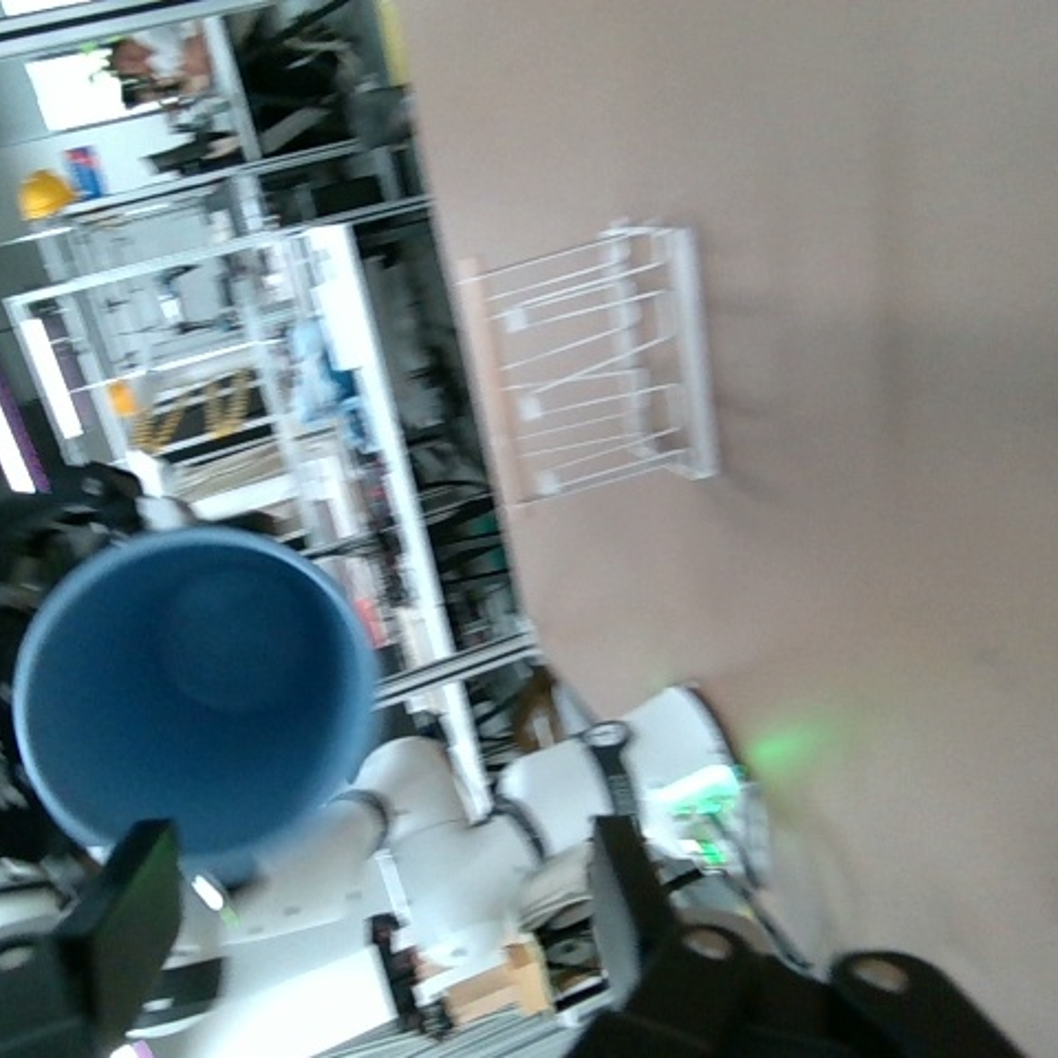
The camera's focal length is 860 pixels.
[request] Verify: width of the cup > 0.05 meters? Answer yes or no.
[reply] yes
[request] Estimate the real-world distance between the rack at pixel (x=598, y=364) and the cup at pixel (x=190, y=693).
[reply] 0.842 meters
